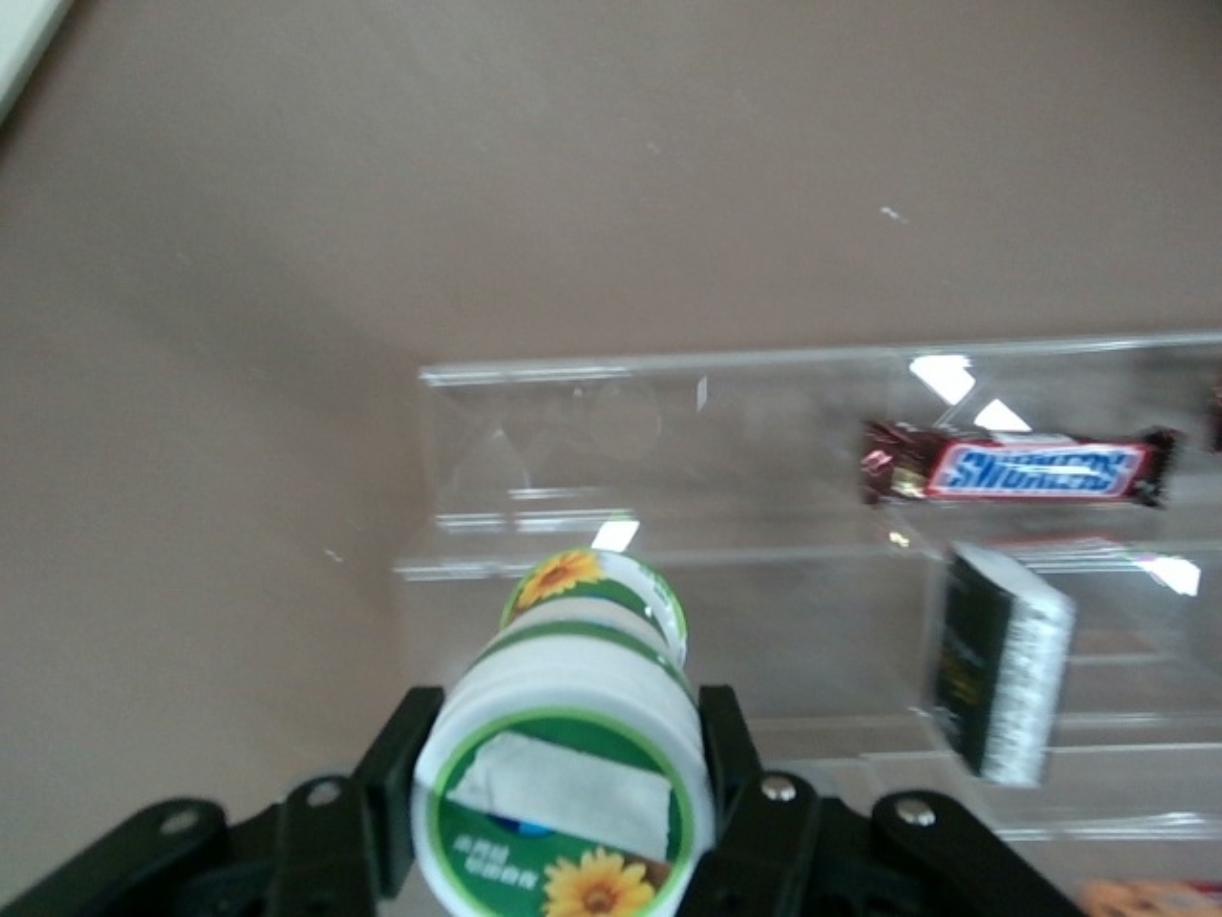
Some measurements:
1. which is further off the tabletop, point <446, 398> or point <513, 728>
point <513, 728>
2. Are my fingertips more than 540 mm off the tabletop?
no
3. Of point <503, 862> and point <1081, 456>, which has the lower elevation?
point <1081, 456>
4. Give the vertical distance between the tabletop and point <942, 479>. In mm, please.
47
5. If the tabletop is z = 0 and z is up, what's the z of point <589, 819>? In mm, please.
278
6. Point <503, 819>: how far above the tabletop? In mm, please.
278
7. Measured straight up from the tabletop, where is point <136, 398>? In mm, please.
0
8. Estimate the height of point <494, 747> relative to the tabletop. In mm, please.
277
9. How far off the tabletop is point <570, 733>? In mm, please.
277
